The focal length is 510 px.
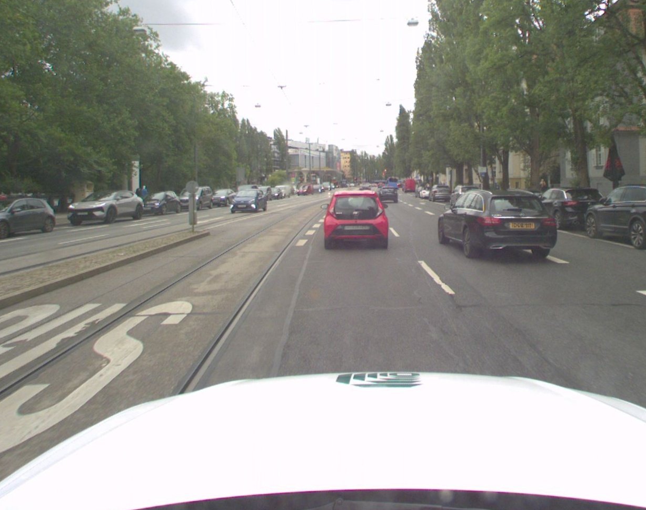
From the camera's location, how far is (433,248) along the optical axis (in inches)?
496

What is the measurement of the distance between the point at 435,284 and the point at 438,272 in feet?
4.11

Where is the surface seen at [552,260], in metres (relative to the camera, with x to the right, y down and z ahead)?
(4.71, 0.12, 10.17)

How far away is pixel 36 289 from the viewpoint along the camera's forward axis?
26.1ft

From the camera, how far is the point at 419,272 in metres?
9.06

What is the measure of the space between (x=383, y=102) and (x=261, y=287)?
44631 mm

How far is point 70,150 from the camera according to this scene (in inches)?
1378

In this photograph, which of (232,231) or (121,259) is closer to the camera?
(121,259)

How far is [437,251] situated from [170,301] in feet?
22.2

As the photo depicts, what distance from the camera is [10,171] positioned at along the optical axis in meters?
41.5

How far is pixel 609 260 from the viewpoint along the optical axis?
33.7 ft

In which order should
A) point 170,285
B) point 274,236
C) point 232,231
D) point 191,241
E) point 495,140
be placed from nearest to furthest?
point 170,285 < point 191,241 < point 274,236 < point 232,231 < point 495,140

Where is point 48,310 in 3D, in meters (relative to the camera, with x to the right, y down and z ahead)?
(-3.41, 0.64, 6.96)

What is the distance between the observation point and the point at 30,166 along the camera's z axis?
1702 inches

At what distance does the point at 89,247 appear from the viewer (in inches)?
582

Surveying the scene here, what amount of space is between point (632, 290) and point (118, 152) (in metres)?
41.6

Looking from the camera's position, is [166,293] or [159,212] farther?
[159,212]

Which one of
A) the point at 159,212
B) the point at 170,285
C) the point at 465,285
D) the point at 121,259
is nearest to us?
the point at 465,285

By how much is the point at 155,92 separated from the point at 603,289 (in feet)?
156

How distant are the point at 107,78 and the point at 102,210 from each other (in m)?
23.6

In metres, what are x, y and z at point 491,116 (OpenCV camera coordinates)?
(13.25, -10.67, 37.84)

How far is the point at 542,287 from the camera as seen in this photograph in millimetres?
7660

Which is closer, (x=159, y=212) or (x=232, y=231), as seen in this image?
(x=232, y=231)
